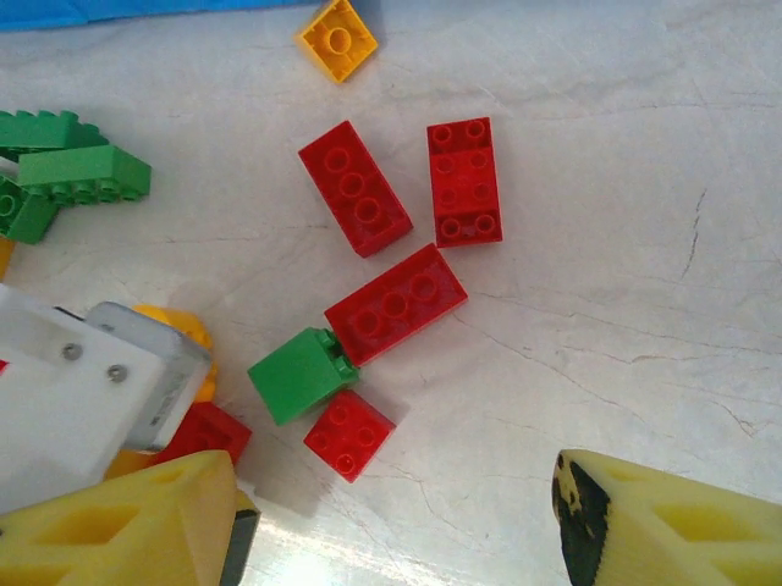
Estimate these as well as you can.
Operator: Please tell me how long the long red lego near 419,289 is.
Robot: around 63 mm
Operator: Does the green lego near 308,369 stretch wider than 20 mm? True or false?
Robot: true
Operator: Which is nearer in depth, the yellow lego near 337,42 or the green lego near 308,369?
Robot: the green lego
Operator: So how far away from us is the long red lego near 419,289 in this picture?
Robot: around 232 mm
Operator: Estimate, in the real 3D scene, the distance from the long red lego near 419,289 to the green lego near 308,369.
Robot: around 65 mm
